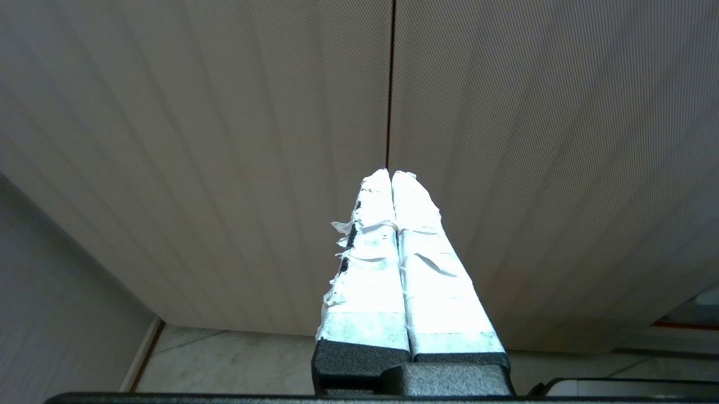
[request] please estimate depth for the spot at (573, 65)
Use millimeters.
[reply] 253 mm
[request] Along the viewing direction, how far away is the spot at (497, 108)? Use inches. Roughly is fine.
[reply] 11 in
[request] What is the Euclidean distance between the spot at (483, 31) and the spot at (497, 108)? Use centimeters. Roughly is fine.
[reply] 6 cm
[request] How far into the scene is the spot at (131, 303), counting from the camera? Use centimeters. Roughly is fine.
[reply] 69 cm
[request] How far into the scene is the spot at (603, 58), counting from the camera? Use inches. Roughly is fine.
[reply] 10 in
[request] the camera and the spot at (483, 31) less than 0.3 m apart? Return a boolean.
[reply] true
